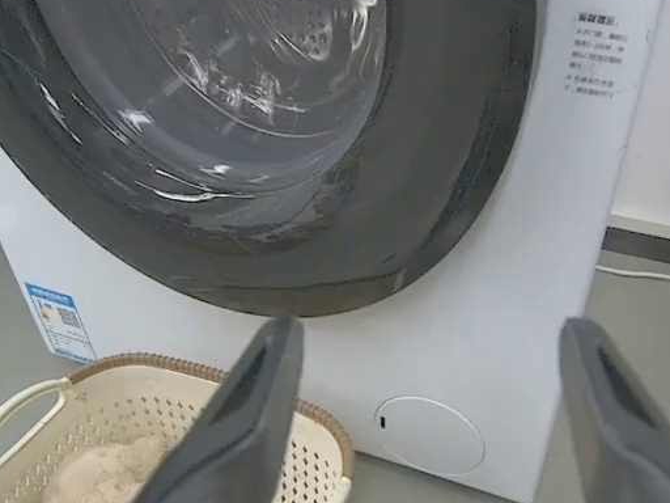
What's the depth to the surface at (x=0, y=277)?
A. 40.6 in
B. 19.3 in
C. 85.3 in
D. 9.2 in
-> A
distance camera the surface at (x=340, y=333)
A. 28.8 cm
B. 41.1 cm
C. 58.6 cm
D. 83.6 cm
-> C
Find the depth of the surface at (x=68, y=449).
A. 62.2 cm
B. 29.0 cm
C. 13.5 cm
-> A
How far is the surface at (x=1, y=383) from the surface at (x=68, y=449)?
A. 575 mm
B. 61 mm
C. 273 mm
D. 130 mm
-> C
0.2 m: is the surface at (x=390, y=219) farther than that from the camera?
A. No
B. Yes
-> B
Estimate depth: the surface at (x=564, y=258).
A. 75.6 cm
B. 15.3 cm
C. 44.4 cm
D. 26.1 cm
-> C
